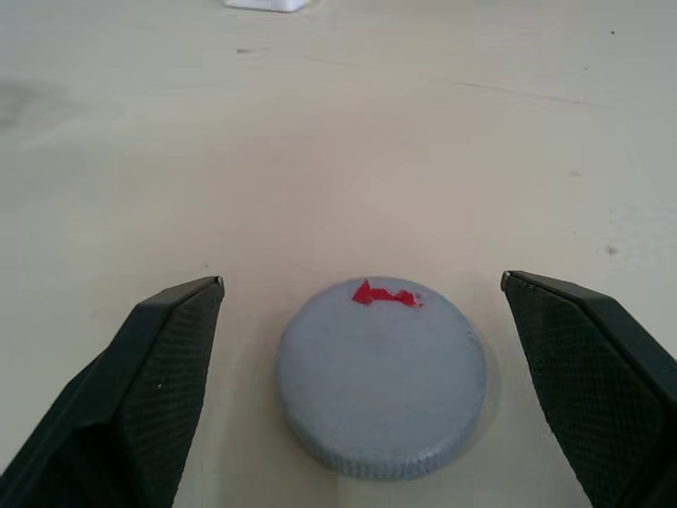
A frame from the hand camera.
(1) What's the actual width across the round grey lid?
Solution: Roughly 4.5 cm
